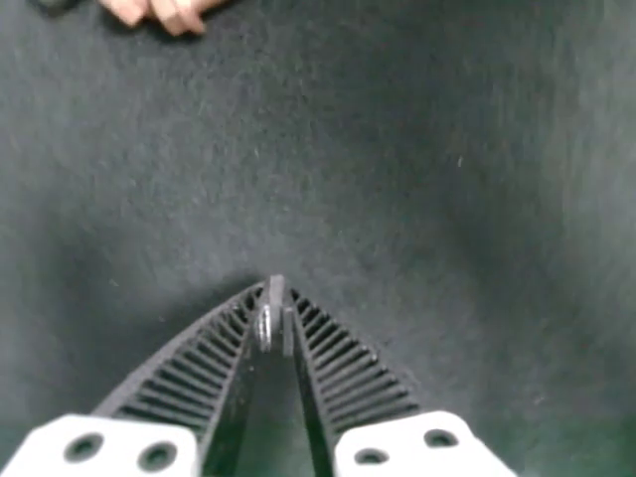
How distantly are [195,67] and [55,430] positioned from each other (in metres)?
0.11

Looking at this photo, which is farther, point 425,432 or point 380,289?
point 380,289

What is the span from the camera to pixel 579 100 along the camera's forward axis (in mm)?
115

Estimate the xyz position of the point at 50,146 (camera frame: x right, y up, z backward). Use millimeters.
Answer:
(-93, 31, -157)

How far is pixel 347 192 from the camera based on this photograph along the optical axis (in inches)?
5.12

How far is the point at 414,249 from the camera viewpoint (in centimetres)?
12.5

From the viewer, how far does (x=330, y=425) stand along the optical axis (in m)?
0.08

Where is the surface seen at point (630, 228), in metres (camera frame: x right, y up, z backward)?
(0.077, 0.002, -0.111)

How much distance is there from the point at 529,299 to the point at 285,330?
64 millimetres

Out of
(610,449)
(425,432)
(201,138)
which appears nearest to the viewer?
(425,432)

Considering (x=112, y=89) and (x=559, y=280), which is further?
(x=112, y=89)

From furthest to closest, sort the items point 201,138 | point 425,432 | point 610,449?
point 201,138 > point 610,449 > point 425,432

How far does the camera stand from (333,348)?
0.327ft

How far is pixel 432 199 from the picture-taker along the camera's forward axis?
0.12 meters

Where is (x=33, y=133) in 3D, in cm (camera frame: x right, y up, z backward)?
(-10.0, 3.6, -15.8)

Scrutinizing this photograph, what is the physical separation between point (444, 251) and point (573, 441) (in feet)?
0.19

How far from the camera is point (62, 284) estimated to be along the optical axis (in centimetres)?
15.5

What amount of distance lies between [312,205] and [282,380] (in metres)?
0.05

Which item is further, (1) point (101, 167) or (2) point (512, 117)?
(1) point (101, 167)

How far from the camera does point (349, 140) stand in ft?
0.43

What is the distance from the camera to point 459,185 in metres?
0.12

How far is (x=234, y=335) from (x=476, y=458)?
5.7 centimetres
